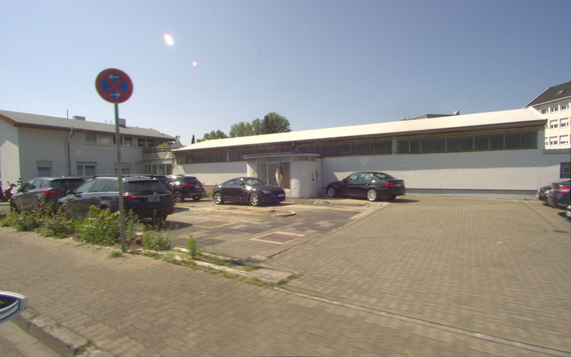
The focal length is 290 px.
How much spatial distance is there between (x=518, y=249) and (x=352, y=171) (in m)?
12.8

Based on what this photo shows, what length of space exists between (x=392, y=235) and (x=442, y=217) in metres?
3.75

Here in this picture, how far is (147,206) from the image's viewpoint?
8151mm

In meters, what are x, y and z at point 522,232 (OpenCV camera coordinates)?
(6.17, 1.21, 7.61)

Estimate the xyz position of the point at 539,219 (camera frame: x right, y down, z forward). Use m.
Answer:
(8.16, 1.11, 9.40)

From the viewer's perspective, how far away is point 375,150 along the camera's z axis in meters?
17.6

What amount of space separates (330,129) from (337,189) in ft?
26.1

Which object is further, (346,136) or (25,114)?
(25,114)

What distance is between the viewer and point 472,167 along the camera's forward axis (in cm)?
1497

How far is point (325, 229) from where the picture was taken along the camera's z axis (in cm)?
798

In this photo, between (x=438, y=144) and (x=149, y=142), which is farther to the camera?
(x=149, y=142)

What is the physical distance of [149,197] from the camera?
8.32 metres

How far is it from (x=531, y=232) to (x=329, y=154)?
12477 millimetres

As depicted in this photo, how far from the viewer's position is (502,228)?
8132 millimetres

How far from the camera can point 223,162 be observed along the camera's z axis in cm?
2426

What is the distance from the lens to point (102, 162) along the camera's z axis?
26753mm

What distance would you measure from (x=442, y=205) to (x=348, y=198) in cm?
477

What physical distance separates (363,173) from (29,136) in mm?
24907

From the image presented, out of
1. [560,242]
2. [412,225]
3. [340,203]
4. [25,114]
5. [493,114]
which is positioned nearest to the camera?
[560,242]

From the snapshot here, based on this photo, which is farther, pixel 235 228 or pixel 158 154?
pixel 158 154

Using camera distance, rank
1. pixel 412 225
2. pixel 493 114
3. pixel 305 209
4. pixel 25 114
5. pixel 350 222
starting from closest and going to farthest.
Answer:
pixel 412 225, pixel 350 222, pixel 305 209, pixel 493 114, pixel 25 114

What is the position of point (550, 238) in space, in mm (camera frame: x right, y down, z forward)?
(6313, 1243, 6958)

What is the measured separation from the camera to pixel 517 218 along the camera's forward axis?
969 cm
